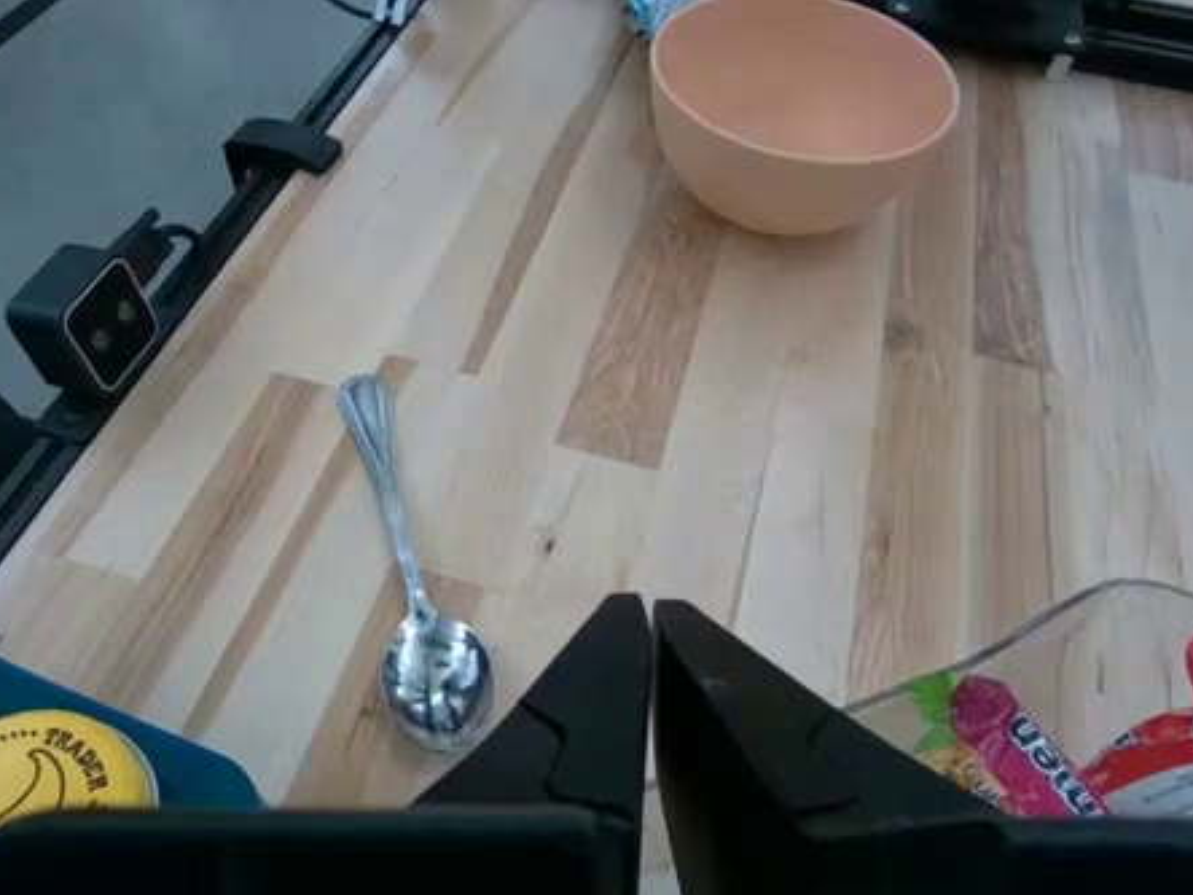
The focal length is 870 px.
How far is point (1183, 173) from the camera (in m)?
0.515
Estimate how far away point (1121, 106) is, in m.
0.553
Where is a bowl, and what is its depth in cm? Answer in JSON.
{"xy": [804, 92], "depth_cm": 47.3}
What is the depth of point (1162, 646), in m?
0.217
